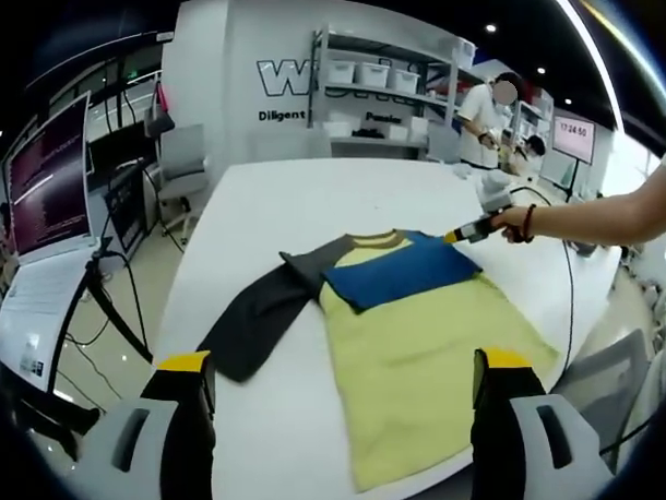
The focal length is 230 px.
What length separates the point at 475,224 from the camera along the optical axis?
389 millimetres

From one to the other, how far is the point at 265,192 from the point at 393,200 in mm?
397

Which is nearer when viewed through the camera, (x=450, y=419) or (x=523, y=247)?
(x=450, y=419)

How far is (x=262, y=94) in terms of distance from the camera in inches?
81.40

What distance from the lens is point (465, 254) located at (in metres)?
0.462

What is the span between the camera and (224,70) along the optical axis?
163.3 cm

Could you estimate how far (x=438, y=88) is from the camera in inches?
93.50

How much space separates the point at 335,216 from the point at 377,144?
8.043ft

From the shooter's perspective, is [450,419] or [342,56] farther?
[342,56]

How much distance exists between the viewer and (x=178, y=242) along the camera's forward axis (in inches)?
67.63

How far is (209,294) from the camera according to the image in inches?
13.42

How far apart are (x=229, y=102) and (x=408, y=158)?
7.757 ft

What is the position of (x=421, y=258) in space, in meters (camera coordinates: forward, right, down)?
(0.429, 0.173, 0.016)

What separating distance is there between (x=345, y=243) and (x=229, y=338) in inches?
11.10

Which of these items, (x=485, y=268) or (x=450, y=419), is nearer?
(x=450, y=419)

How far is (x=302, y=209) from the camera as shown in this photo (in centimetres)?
60.2

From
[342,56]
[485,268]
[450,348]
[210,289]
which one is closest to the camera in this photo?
[450,348]

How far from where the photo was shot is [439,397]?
214 millimetres

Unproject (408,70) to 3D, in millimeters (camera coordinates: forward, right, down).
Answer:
(2281, 997, -2396)

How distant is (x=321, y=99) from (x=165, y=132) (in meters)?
1.511

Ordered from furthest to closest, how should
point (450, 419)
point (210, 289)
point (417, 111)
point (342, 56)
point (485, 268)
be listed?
point (417, 111), point (342, 56), point (485, 268), point (210, 289), point (450, 419)

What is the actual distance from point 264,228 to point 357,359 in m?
0.362

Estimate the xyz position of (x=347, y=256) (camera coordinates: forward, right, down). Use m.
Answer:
(0.429, 0.027, 0.011)
